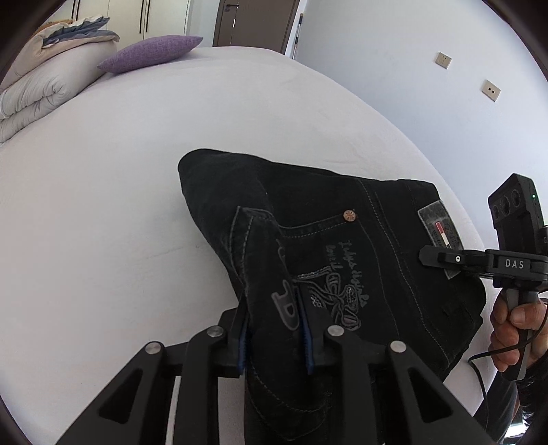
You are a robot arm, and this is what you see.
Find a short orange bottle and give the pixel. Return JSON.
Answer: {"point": null}
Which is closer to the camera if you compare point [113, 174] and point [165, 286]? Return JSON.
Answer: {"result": "point [165, 286]"}
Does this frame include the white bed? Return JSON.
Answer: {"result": true}
